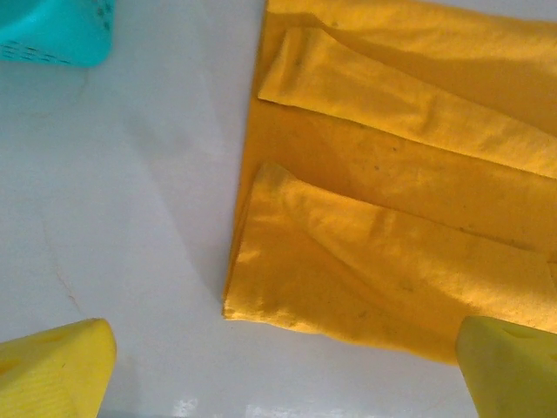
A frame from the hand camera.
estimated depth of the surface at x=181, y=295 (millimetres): 210
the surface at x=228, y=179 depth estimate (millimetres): 214
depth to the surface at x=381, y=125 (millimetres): 216
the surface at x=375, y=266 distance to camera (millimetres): 213
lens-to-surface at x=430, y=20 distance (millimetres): 218
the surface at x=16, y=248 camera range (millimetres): 208
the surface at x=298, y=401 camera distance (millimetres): 210
